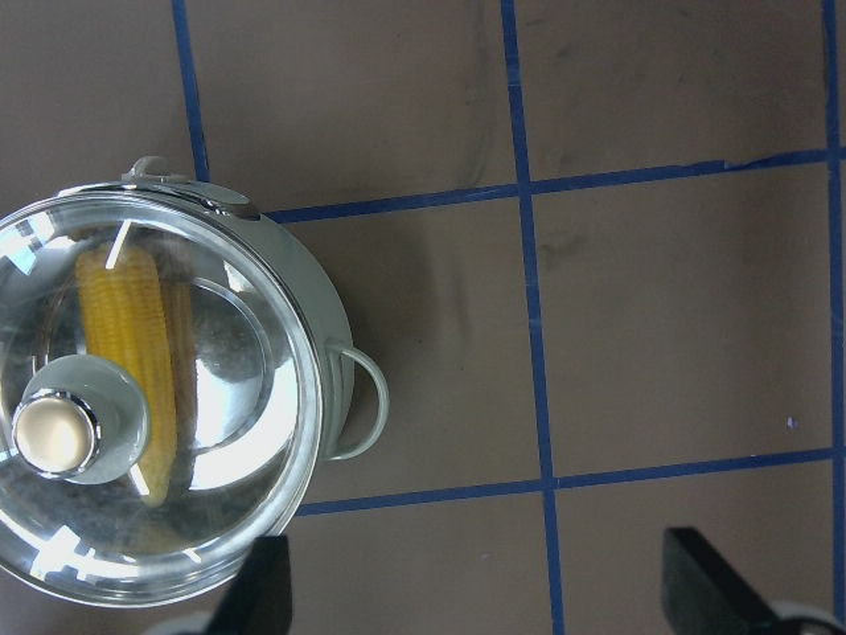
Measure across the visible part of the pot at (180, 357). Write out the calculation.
True size ≈ 25.7 cm
Edges: (194, 181), (194, 594)
Size in pixels = 594 - 181 = 413 px
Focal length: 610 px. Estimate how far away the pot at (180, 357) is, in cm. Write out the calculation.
Depth = focal length · true size / size in pixels = 610 · 25.7 / 413 = 38.0 cm
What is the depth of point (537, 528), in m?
0.506
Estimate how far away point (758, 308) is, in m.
0.481
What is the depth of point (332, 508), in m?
0.505
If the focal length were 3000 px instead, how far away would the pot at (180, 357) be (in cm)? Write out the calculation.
Depth = focal length · true size / size in pixels = 3000 · 25.7 / 413 = 186.7 cm
